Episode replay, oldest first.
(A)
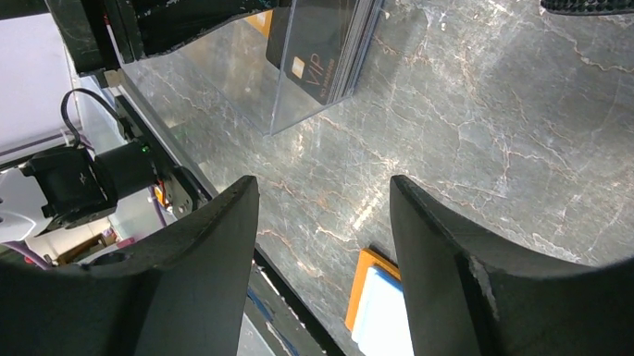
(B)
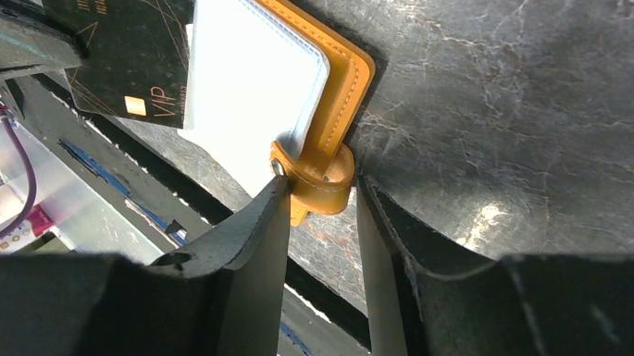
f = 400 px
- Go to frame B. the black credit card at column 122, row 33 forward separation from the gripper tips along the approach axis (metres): 0.046
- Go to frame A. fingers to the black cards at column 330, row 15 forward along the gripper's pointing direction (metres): 0.082
